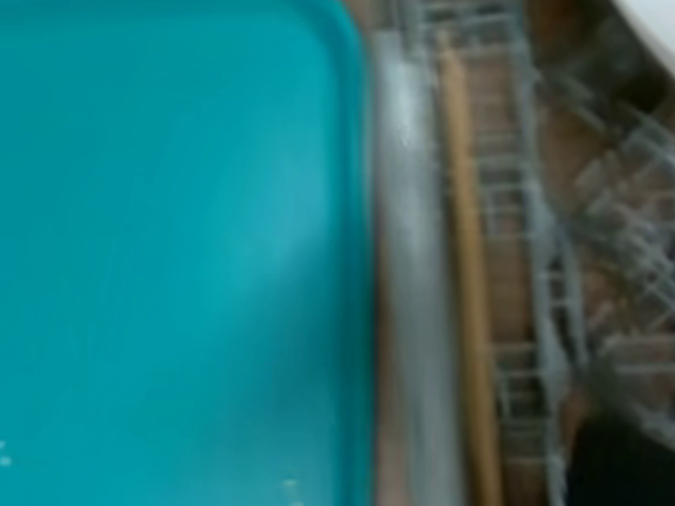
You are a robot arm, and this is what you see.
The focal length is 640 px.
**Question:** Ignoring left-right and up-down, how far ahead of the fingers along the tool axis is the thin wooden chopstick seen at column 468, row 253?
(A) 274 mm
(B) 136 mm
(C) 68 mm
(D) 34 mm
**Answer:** B

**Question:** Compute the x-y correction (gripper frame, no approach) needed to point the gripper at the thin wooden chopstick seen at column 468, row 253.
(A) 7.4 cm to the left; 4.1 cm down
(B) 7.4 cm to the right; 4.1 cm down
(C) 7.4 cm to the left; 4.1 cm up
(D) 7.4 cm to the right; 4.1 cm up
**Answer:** B

